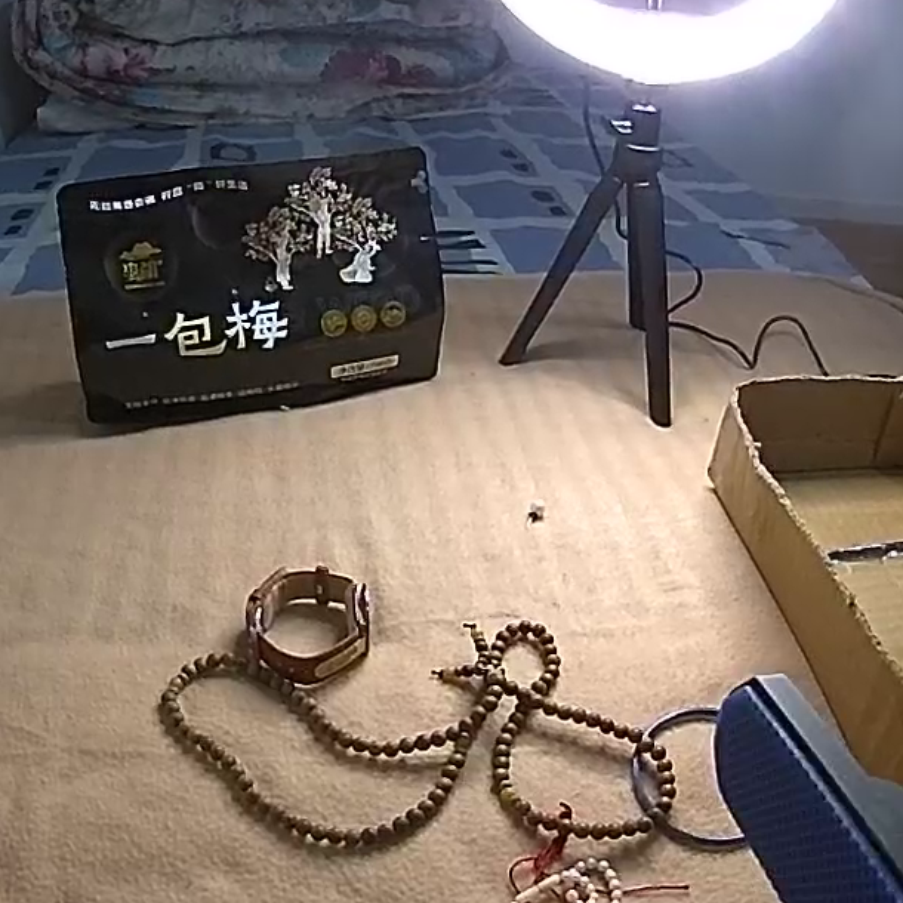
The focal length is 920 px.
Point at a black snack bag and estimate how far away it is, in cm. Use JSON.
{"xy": [253, 289], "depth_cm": 56.0}
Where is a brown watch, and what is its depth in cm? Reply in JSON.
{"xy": [310, 622], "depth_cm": 42.7}
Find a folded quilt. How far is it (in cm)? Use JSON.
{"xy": [253, 17], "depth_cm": 119.1}
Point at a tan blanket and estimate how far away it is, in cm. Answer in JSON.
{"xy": [89, 549], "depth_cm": 46.7}
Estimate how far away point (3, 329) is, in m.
0.681
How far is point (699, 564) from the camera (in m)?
0.451
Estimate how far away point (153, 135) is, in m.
1.216
